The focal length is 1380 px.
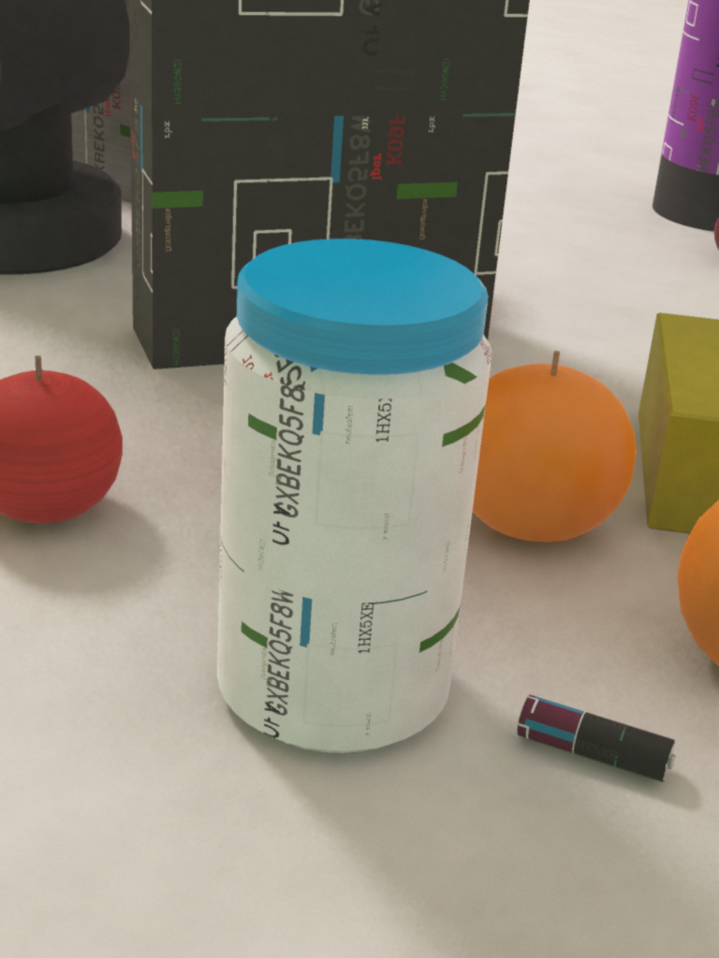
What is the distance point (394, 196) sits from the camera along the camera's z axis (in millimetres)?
696

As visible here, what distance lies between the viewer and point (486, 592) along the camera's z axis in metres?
0.540

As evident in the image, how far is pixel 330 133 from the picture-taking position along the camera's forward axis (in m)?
0.669

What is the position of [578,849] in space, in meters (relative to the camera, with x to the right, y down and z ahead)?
(0.067, 0.113, 0.419)

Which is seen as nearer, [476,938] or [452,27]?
[476,938]

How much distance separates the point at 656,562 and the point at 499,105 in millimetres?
259

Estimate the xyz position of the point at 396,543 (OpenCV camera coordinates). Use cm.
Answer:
(1.1, 1.9, 40.8)

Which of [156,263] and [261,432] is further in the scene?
[156,263]

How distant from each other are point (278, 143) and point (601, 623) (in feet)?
0.945

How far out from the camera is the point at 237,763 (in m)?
0.442

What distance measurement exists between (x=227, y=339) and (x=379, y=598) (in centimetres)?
9.0

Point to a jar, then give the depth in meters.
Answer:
[347, 488], 0.396 meters

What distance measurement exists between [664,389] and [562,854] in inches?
9.65

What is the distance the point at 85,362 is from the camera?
70.2 centimetres

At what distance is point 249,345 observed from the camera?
399 millimetres

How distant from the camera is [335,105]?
2.176 feet

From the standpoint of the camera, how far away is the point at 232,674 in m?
0.450

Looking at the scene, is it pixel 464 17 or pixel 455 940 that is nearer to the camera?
pixel 455 940
